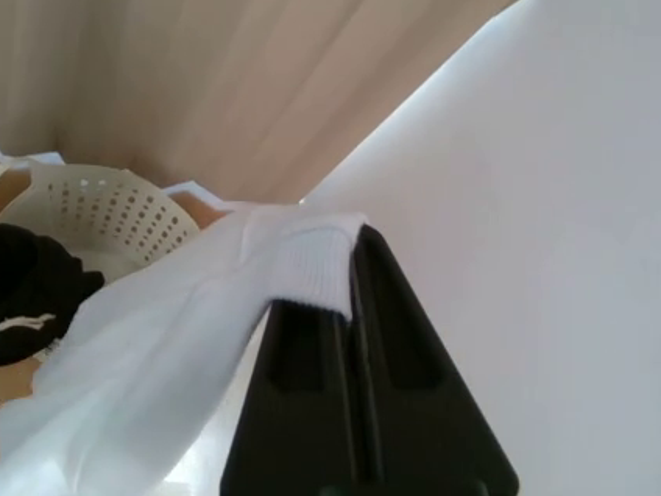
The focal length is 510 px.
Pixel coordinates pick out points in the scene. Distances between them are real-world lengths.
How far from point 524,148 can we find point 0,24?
0.967m

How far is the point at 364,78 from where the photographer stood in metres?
1.099

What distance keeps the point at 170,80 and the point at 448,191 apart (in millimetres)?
617

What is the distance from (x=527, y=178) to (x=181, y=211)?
2.254 feet

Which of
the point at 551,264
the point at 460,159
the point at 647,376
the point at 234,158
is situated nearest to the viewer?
the point at 647,376

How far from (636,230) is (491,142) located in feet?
1.013

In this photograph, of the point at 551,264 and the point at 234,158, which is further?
the point at 234,158

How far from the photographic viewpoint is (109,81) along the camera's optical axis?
40.21 inches

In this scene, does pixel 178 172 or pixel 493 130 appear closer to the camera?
pixel 493 130

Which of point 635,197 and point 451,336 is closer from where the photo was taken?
point 635,197

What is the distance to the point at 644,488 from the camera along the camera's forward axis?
2.073 ft

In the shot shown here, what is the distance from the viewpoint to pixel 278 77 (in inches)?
42.33

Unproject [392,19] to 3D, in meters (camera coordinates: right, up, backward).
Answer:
(0.114, 0.428, -0.961)

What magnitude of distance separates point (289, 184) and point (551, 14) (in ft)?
2.615

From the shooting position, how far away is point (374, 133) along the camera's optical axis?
125.2cm

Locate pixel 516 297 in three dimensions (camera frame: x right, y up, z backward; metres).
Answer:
(0.297, -0.079, -0.832)

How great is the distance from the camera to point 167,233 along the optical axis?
1.135 metres

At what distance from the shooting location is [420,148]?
1096mm

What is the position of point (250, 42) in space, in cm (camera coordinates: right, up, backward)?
(-15.8, 40.0, -98.3)

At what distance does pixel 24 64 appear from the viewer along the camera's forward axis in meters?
0.975

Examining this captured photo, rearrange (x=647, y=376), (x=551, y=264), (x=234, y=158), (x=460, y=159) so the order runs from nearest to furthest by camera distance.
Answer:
1. (x=647, y=376)
2. (x=551, y=264)
3. (x=460, y=159)
4. (x=234, y=158)

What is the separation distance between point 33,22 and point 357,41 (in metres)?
0.608

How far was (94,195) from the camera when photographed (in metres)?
1.055
